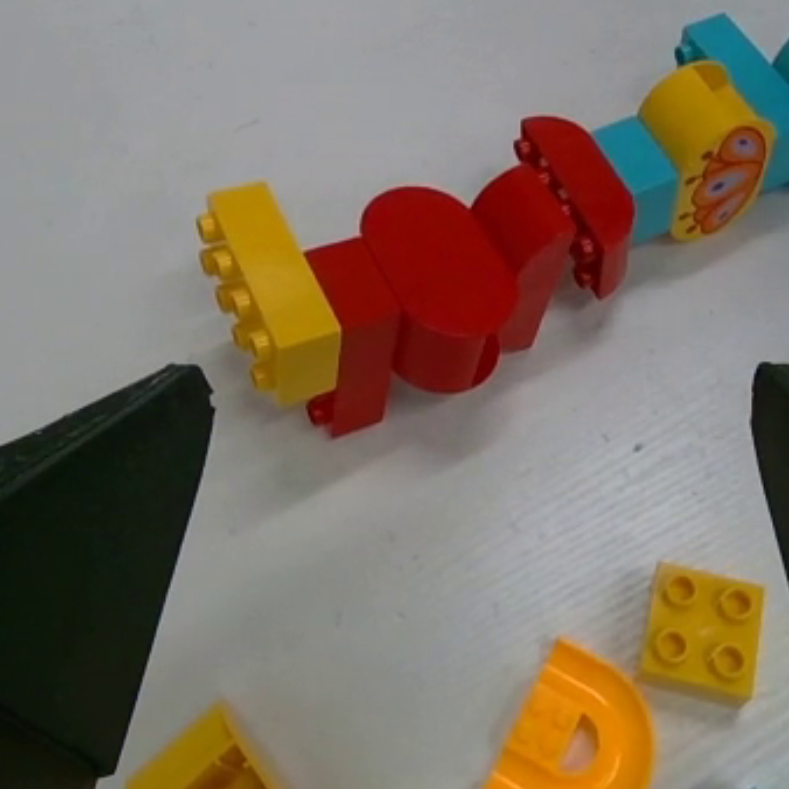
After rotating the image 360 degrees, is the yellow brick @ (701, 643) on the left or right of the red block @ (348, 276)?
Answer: Right.
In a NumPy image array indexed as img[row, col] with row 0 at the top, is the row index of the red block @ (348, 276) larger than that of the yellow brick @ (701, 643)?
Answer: No.
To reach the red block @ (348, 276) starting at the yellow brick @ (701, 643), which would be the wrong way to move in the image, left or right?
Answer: Right.
